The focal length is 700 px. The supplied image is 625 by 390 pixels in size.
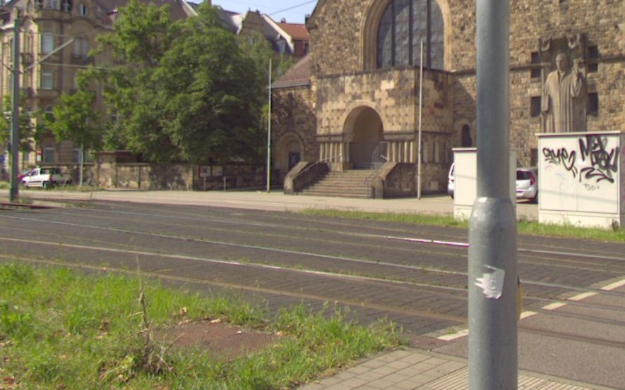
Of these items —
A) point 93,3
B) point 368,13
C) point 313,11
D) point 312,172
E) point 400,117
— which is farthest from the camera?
point 93,3

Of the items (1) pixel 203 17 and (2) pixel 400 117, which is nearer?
(2) pixel 400 117

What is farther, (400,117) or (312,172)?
(312,172)

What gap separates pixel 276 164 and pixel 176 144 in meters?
7.30

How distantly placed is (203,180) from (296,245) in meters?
34.2

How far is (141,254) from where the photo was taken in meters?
12.1

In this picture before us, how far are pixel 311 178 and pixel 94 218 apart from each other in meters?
20.9

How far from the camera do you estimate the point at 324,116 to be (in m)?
41.4

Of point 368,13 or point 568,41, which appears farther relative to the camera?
point 368,13

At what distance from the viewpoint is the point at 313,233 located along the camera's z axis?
15445 mm

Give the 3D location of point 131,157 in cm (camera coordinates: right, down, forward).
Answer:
(-1309, -272, 5324)

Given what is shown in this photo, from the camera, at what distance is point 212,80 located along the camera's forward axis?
45.8 metres

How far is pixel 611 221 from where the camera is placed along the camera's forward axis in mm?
14253

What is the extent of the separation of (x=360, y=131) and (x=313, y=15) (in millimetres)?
9092

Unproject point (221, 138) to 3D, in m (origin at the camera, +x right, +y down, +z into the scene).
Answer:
(-5.61, -3.50, 45.06)

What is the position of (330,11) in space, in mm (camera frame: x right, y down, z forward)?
(1182, -11744, 45892)

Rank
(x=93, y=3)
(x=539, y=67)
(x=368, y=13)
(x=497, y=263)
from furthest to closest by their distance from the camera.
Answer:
(x=93, y=3), (x=368, y=13), (x=539, y=67), (x=497, y=263)

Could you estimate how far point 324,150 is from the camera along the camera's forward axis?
1641 inches

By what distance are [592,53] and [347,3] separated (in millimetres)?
16684

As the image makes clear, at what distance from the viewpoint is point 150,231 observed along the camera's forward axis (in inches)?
627

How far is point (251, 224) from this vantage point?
1816 centimetres

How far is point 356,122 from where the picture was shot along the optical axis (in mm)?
42804

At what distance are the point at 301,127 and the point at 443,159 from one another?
1216 centimetres
